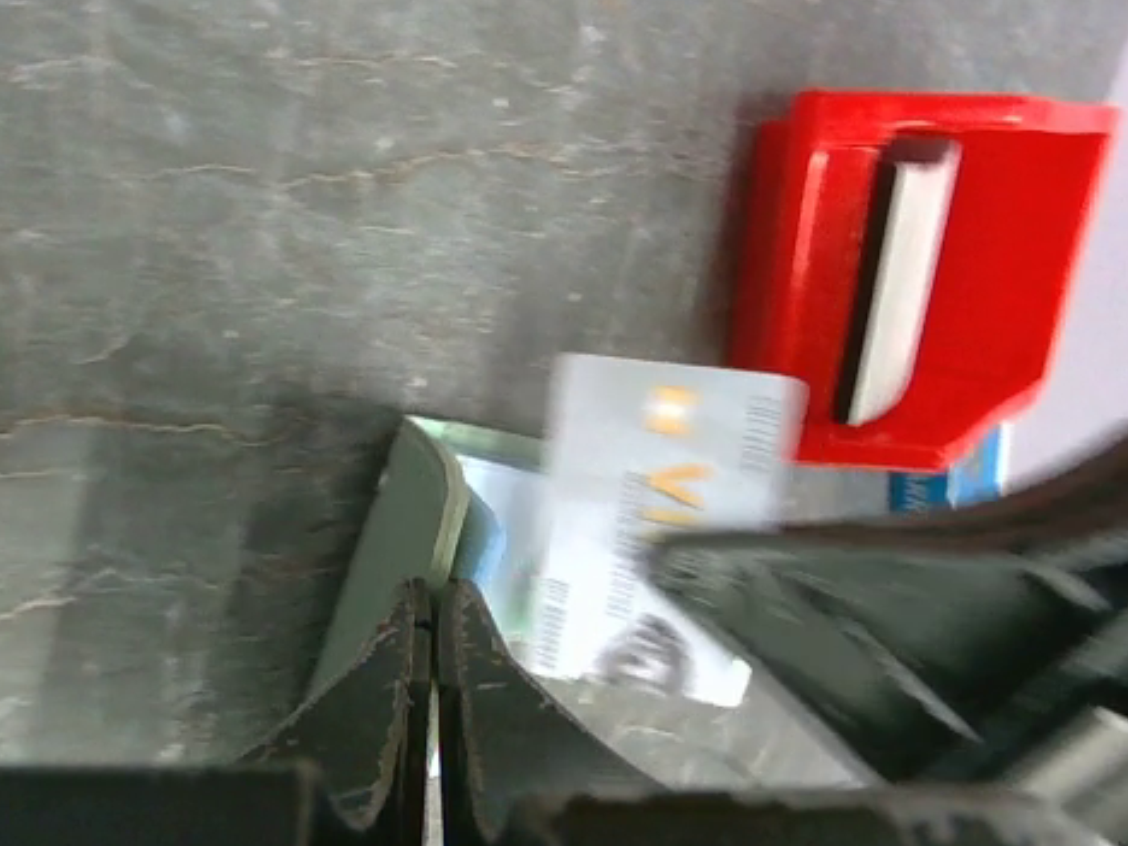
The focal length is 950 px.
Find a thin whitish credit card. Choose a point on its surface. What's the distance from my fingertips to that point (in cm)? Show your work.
Where the fingertips would meet: at (435, 609), depth ≈ 14.9 cm
Thin whitish credit card: at (661, 447), depth ≈ 22.2 cm
Ahead = object depth - fingertip depth = 22.2 - 14.9 = 7.3 cm
Right of the fingertips ≈ 5.2 cm
Down from the fingertips ≈ -2.8 cm
Straight-line distance = sqrt(ahead^2 + right^2 + down^2) = sqrt(7.3^2 + 5.2^2 + (-2.8)^2) = 9.4 cm
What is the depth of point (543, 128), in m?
0.243
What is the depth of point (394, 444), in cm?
23.1
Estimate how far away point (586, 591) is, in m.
0.236
